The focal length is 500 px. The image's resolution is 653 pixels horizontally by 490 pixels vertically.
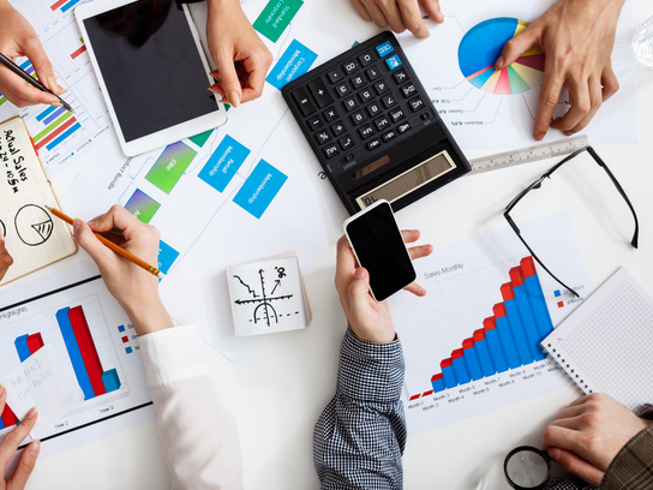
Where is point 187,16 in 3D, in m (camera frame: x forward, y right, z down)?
(0.90, -0.26, -0.43)

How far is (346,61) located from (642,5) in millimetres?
583

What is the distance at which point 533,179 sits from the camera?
0.99m

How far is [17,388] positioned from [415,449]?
0.73 metres

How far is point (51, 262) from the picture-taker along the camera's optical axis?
859 millimetres

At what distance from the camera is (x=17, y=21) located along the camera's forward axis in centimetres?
83

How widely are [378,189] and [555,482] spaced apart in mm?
606

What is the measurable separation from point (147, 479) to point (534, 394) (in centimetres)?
72

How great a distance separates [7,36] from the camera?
815 mm

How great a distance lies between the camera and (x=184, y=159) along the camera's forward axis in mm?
900

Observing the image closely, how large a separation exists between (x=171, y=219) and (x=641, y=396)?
91 centimetres

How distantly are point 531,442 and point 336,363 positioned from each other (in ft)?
1.24

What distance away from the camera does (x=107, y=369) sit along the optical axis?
0.88 m

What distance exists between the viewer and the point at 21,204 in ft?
2.80

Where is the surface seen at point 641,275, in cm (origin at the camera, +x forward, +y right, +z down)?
(101, 58, 5)

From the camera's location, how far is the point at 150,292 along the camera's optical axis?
2.79 ft

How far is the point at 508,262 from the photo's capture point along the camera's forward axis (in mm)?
976

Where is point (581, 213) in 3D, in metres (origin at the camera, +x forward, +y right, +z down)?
(1.00, 0.47, -0.06)
